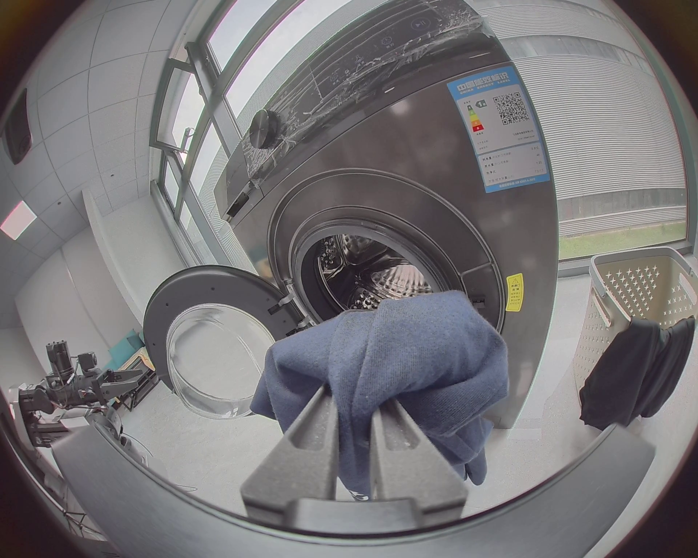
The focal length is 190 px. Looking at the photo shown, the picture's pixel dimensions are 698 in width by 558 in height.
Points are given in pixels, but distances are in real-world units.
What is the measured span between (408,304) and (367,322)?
0.022m

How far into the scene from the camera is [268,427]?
66.0 cm

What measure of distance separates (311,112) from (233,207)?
0.284 metres

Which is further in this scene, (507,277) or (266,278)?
(266,278)

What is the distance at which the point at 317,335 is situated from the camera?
0.299ft

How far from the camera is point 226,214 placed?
0.392 m

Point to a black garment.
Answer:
[634,370]

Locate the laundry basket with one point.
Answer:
(640, 280)

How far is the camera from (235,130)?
1.085 metres

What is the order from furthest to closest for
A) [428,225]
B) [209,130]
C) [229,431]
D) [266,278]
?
[209,130]
[229,431]
[266,278]
[428,225]

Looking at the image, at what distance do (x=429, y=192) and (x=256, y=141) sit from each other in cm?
25.0

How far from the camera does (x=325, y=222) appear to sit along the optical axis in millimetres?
276

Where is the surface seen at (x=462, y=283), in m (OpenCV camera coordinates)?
(0.144, 0.007, 0.218)

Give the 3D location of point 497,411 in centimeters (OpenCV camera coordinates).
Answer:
(33.3, 29.9, 29.7)

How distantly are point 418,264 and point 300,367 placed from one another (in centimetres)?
19.3

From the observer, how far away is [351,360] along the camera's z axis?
0.073 meters

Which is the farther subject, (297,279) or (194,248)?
(194,248)

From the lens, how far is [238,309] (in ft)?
1.276

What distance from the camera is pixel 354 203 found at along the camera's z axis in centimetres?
23.7
